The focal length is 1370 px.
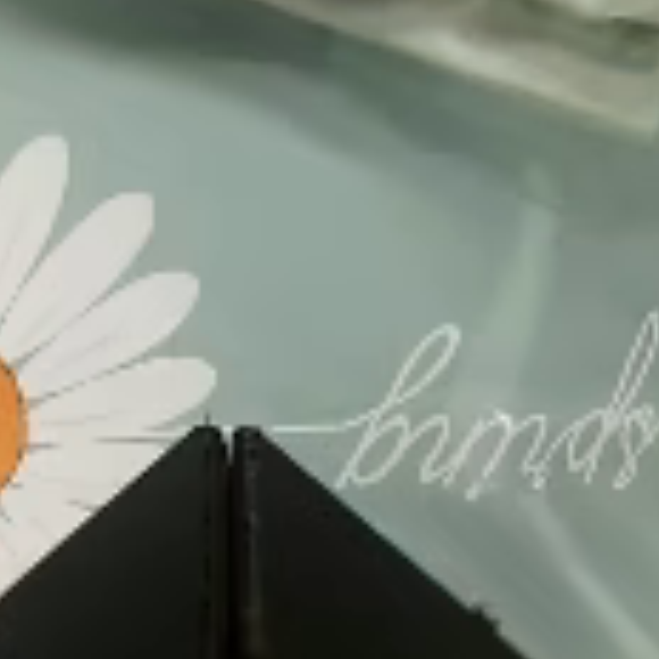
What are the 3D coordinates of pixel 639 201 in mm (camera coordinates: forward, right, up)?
(339, 76, 32)

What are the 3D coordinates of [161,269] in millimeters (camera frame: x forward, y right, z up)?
(271, -33, 12)

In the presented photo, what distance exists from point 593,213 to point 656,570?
99mm

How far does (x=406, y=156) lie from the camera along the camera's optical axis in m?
0.299

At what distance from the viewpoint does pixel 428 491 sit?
31.9 centimetres

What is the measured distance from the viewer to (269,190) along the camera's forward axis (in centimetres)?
28.1

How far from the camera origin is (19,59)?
24.7cm

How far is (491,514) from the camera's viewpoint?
0.331 m

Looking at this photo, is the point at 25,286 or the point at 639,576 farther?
the point at 639,576

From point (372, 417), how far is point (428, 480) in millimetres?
24

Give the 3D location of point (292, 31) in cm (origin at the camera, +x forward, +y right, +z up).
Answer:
(27.8, -0.8, 6.1)

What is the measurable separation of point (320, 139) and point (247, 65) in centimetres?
2.4

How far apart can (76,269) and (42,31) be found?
46mm

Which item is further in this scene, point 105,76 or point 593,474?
point 593,474

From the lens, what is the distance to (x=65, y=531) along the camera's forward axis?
0.879 feet

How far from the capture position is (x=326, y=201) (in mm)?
290

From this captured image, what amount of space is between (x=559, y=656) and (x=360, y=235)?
0.418 feet

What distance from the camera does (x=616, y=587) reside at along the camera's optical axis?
359 millimetres

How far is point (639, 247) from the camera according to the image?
1.122 feet

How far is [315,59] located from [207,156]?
3.2cm

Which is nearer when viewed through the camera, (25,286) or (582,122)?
(25,286)
